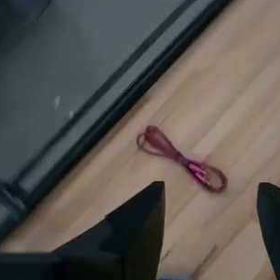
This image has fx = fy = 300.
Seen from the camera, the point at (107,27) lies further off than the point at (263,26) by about 66 in.
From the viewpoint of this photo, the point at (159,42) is 19 in away.
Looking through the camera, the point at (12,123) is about 83 in away.
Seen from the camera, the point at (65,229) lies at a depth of 17 in.
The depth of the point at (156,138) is 17 in.
